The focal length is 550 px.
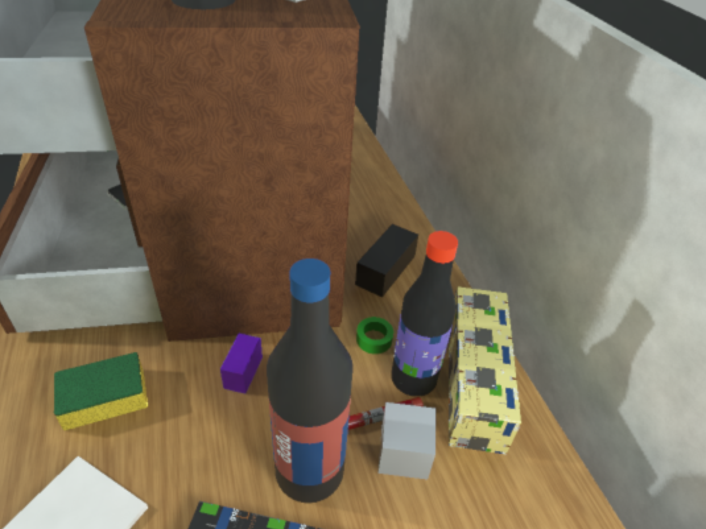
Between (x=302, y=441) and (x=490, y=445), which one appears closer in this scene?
(x=302, y=441)

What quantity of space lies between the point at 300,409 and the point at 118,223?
55.7 cm

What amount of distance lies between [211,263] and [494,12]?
1.798 ft

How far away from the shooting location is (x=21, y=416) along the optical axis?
0.64 m

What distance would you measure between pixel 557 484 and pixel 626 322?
0.20m

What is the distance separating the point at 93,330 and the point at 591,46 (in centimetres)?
71.7

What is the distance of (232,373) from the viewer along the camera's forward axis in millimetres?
651

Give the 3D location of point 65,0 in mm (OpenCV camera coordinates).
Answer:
(-432, -397, 815)

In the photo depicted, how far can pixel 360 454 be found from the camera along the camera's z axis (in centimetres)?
62.5

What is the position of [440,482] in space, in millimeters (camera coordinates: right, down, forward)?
(96, 239, 606)

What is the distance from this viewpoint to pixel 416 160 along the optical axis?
117.0 cm

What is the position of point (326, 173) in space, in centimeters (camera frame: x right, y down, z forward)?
(-2.8, -9.8, 58.5)

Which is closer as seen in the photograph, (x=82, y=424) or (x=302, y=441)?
(x=302, y=441)

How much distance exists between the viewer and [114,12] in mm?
480

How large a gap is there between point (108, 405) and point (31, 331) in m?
0.19

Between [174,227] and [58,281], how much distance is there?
0.18 meters

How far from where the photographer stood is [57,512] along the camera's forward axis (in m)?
0.56

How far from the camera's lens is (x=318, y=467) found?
53.3cm

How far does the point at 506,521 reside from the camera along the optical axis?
57.8cm

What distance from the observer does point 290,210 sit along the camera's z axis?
61.1cm
